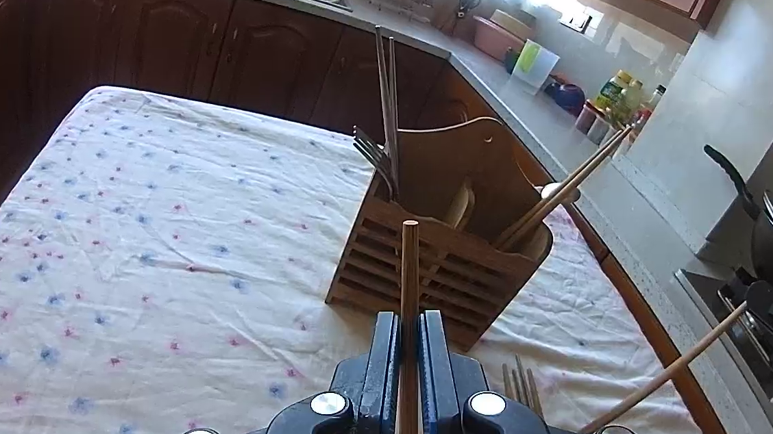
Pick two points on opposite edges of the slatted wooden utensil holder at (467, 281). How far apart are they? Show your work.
Real size ≈ 14.5 cm
Edges: (365, 194), (544, 259)
Apparent size = √((544 - 365)² + (259 - 194)²) = 190 px
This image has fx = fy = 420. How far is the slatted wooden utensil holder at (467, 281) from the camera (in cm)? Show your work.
Distance from the camera = focal length · real size / apparent size = 420 · 14.5 / 190 = 32.1 cm
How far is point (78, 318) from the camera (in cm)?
22.9
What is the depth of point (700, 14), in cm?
75.4
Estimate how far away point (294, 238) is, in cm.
40.2
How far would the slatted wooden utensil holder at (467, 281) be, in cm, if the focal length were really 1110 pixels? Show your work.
Distance from the camera = focal length · real size / apparent size = 1110 · 14.5 / 190 = 84.7 cm
